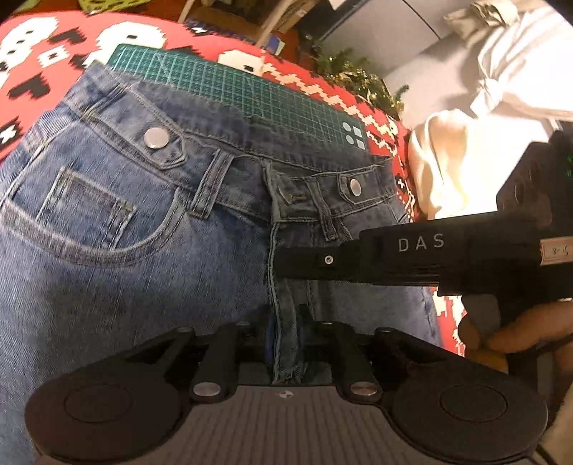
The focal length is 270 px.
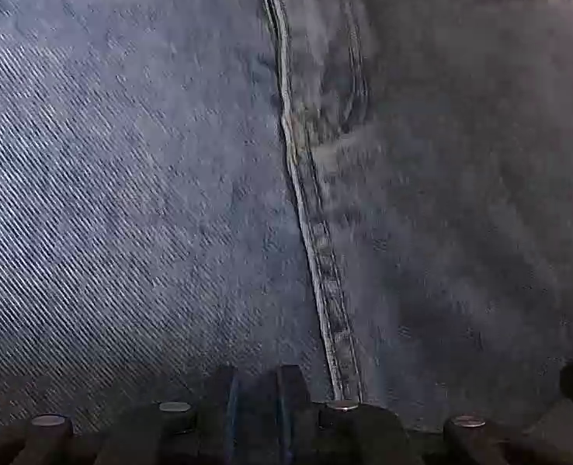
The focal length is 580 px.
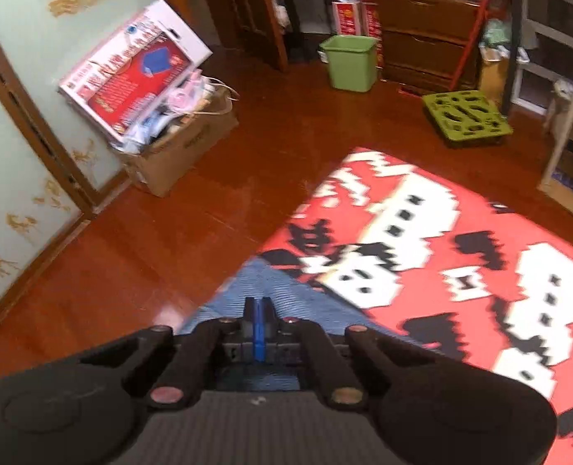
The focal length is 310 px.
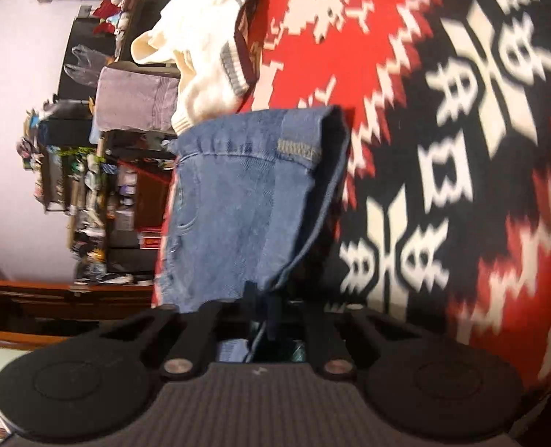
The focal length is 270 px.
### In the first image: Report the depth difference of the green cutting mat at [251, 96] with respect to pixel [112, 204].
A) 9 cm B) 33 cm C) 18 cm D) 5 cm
A

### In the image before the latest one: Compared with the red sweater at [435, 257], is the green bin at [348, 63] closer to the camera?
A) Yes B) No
B

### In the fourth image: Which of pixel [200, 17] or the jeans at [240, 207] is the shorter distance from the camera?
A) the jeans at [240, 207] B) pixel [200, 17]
A

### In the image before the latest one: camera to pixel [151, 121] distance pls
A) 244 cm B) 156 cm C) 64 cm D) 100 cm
D

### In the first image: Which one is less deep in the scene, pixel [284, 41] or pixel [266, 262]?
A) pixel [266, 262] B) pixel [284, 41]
A

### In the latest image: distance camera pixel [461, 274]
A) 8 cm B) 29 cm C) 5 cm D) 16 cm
A

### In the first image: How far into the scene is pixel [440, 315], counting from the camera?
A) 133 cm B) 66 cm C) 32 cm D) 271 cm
C

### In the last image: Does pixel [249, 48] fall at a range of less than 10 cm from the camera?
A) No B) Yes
A

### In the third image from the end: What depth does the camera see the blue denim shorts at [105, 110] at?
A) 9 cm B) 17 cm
B

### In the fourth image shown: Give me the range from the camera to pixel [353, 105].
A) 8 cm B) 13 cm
B

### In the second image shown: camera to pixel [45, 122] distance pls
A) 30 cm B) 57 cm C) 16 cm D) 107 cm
C

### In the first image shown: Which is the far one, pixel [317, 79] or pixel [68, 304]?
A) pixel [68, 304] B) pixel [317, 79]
B

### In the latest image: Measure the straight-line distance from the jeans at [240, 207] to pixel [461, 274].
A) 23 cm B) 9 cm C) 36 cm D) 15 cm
D

